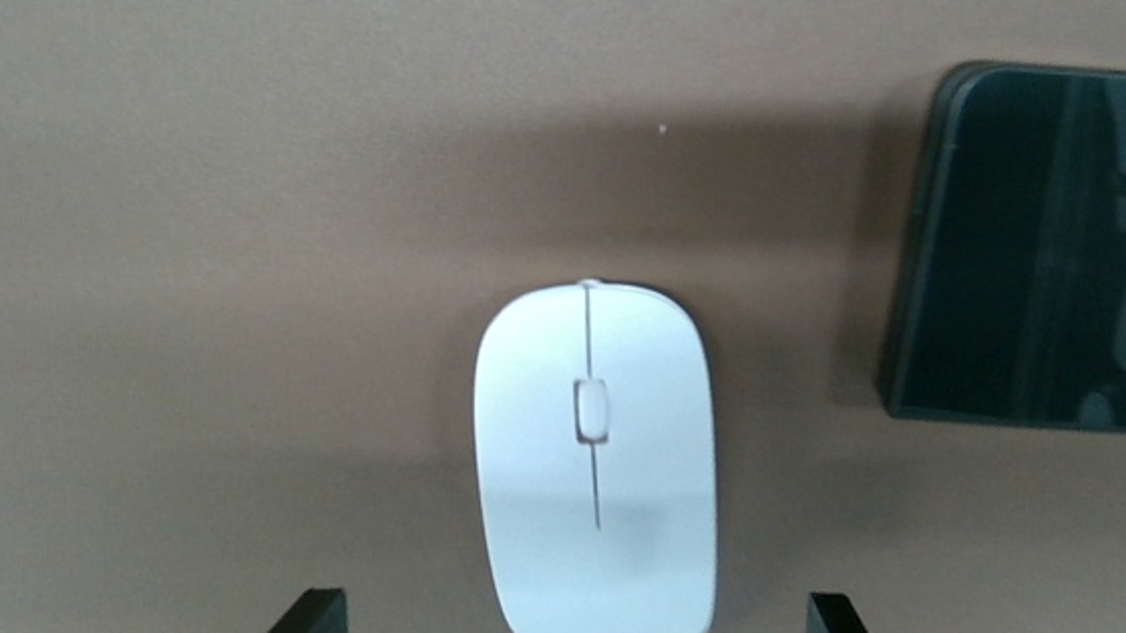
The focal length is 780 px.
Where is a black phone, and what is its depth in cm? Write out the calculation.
Location: (1072, 248)
Opposite edges: (1061, 429), (1086, 70)
Size in the image = sqrt((1086 - 1061)^2 + (429 - 70)^2) = 360 px
Actual size ≈ 8.4 cm
Depth = focal length * actual size / size in the image = 780 * 8.4 / 360 = 18.2 cm
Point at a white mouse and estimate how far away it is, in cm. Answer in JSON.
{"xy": [594, 469], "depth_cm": 19.6}
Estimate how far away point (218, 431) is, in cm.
21.0
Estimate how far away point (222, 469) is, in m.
0.21
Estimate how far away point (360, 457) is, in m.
0.21
